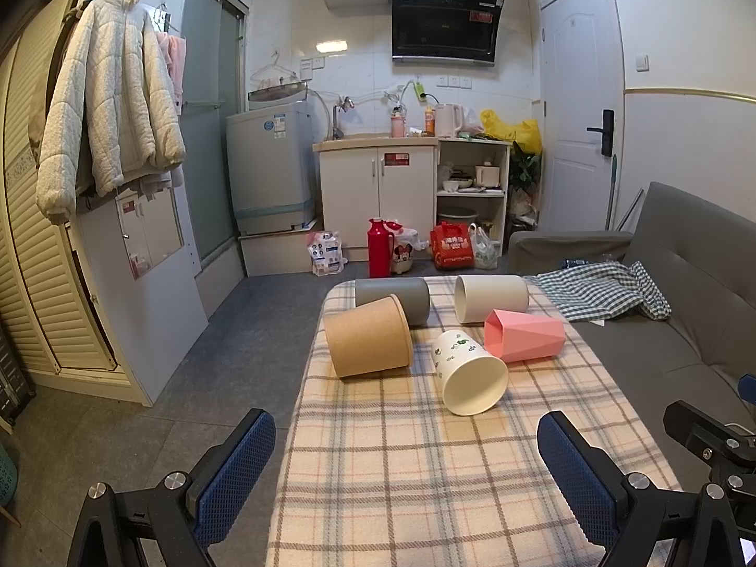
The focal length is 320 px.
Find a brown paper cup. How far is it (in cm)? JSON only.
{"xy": [369, 337], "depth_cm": 34.8}
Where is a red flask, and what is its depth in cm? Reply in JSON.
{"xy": [380, 241], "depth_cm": 169.6}
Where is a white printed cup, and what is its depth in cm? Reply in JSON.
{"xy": [473, 377], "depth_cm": 31.6}
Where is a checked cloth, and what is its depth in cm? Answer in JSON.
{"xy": [418, 521], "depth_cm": 22.9}
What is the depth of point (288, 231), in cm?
187.0
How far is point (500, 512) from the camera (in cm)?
23.2
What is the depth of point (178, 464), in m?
0.759
